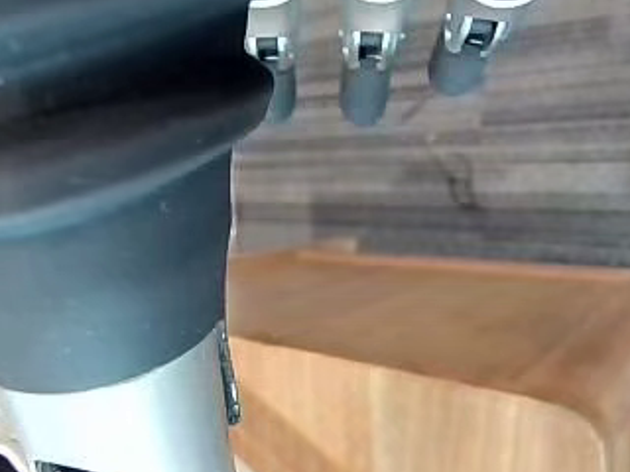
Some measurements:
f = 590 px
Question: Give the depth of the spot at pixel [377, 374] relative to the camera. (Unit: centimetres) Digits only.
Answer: 20.2

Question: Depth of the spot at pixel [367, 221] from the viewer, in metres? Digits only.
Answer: 0.739

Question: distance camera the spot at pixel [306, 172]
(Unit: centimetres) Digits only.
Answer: 78.8

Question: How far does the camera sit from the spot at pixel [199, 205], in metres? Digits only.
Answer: 0.058

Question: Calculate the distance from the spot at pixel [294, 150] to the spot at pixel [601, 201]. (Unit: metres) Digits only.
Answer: 0.371

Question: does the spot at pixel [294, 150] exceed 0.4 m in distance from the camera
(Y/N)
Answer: Y

